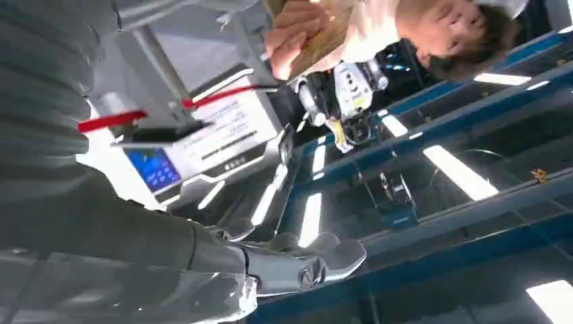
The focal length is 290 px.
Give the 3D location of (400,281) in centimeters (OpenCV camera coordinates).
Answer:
(81.4, 84.0, 207.2)

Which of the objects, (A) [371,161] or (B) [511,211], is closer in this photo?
(B) [511,211]

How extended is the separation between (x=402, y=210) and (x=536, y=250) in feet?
2.626

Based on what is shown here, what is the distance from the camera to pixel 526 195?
2.034m

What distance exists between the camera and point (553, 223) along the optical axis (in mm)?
1756

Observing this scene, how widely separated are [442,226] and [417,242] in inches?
9.01

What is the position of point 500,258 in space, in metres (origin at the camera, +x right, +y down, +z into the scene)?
(1.352, 0.596, 1.828)

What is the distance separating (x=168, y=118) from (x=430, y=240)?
2.102 meters

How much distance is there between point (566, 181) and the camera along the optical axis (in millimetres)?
1937

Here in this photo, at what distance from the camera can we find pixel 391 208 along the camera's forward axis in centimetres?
222.8

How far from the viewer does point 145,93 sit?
1.401m

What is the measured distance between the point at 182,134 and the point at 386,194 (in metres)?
1.610

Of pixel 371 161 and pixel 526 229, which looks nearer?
pixel 526 229

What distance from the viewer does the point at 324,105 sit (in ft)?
6.775

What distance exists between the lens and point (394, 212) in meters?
2.219

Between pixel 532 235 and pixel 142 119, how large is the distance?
2341mm

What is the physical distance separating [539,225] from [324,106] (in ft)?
5.037

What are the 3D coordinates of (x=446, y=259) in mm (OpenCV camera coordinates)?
(1072, 640, 1944)

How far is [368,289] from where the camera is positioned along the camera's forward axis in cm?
216.0

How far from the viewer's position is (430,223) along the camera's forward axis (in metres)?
2.260
